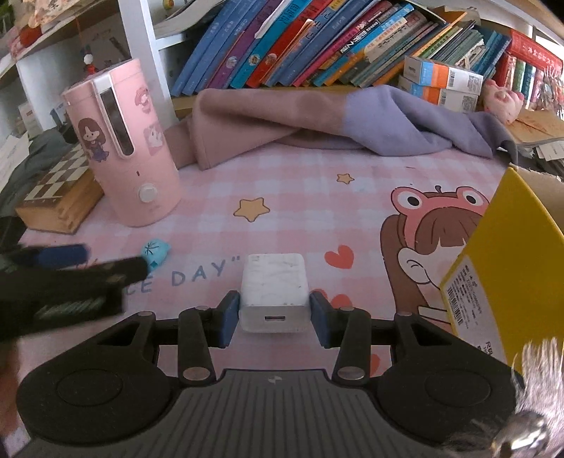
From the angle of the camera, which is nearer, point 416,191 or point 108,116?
point 108,116

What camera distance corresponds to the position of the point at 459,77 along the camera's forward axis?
0.288 meters

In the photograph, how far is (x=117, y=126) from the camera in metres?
0.178

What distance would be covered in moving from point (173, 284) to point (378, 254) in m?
0.175

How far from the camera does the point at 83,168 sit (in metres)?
0.279

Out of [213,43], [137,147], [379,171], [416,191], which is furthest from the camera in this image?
[213,43]

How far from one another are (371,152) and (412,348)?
30.5 centimetres

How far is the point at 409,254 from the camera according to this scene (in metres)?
0.207

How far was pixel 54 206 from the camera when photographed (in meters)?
0.230

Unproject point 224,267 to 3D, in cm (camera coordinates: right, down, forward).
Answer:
(-4.0, 2.7, 21.7)

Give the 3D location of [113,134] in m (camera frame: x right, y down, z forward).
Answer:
(-0.132, -0.083, 0.178)

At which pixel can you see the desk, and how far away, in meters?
(300, 197), 0.266 meters

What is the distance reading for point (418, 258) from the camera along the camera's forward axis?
20.4 centimetres

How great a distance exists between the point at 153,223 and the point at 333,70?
0.373 m

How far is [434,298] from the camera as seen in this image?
17.6cm

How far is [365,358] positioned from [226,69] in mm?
470

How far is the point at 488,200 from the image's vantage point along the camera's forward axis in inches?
9.64

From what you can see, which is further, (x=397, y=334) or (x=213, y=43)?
(x=213, y=43)
